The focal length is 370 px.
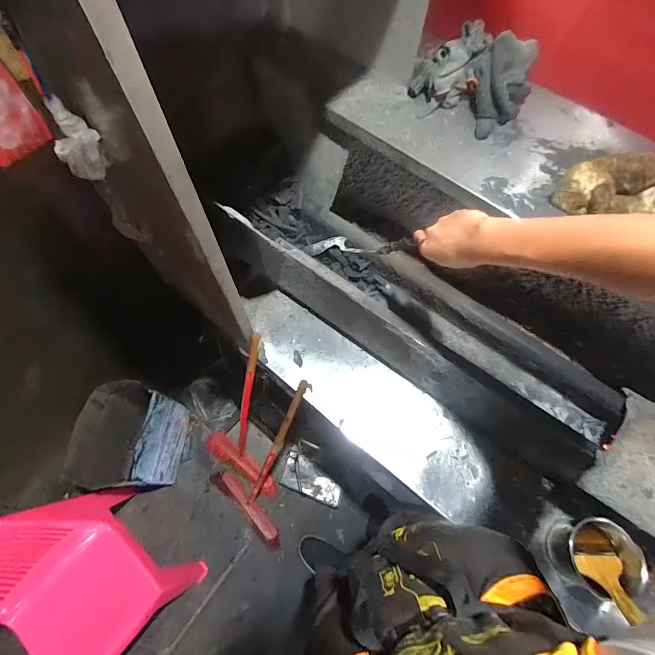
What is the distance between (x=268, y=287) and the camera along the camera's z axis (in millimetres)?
996

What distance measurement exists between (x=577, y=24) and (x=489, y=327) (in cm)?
84.2

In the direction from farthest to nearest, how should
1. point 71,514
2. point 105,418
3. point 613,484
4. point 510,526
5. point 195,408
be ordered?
point 195,408, point 105,418, point 71,514, point 510,526, point 613,484

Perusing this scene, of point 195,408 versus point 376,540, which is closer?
point 376,540

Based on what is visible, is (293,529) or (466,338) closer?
(466,338)

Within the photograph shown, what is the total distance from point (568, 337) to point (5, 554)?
1.497 m

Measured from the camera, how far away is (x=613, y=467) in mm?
619

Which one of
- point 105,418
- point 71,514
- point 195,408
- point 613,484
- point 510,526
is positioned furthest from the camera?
point 195,408

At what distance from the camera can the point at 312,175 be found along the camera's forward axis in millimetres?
842

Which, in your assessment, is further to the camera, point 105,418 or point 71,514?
point 105,418

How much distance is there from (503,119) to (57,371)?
2.086 meters

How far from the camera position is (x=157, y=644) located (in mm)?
1269

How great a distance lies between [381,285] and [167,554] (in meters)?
1.294

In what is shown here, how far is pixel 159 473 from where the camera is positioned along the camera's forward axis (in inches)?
52.82

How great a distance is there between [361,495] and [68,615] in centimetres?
94.9

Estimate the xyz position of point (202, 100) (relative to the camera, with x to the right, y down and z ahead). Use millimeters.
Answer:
(-285, -520, 846)

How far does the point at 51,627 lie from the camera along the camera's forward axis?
3.369ft

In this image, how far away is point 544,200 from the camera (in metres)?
0.626

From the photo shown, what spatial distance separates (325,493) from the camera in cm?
143.8

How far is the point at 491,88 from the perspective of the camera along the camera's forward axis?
2.168 ft

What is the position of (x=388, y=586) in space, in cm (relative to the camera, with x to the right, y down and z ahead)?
(9.1, 38.6, 55.9)

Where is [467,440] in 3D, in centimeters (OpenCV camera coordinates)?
(30.9, 24.9, 82.7)

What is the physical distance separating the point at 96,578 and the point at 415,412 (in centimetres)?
102.8
